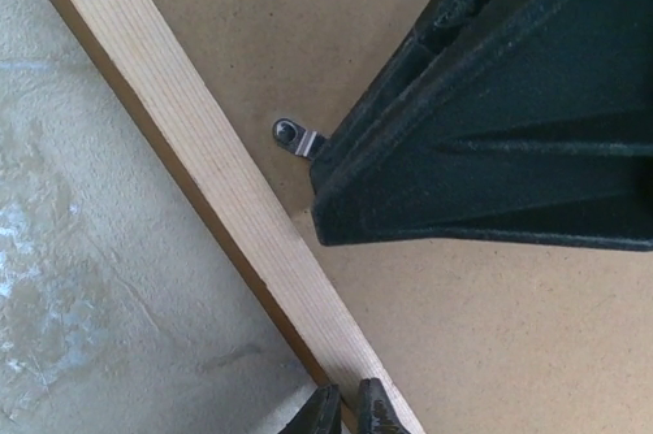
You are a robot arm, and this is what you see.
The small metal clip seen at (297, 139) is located 7 centimetres from the end effector's fingertips.
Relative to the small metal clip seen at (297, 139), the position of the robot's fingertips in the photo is lower.
